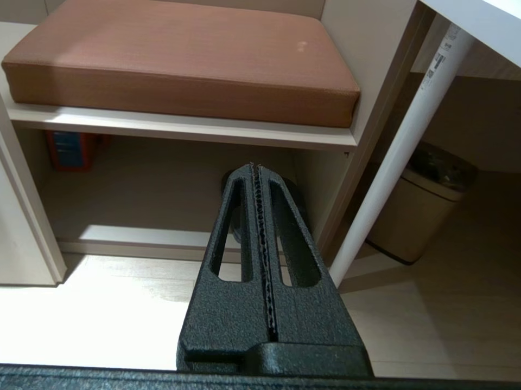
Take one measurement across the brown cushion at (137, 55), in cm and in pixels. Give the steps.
Physical span: about 65.7 cm
Edges: (16, 46), (349, 71)
Apparent span = sqrt((349 - 16)^2 + (71 - 46)^2) = 334 px
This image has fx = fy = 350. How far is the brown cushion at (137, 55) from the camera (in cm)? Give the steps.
Depth = focal length * physical span / apparent span = 350 * 65.7 / 334 = 68.8 cm
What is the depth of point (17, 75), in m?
0.653
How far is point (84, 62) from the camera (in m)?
0.650
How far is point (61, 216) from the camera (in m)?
0.966
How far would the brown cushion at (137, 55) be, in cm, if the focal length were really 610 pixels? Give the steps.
Depth = focal length * physical span / apparent span = 610 * 65.7 / 334 = 120.0 cm
